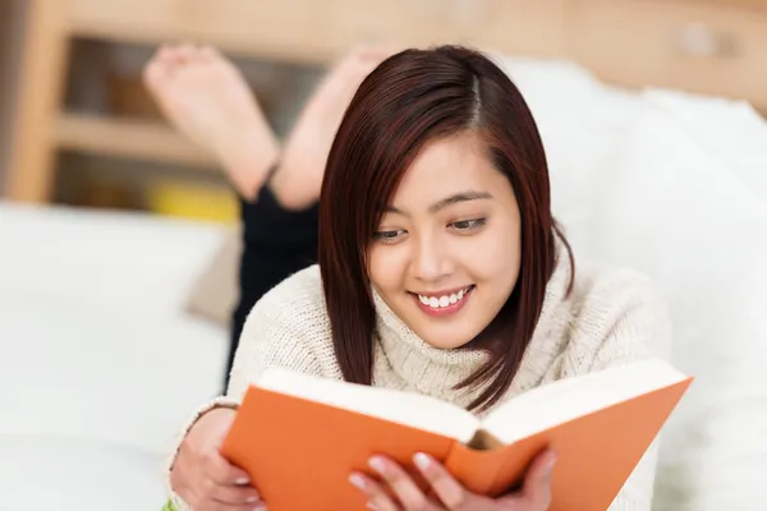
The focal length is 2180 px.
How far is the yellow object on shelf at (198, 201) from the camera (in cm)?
376.5
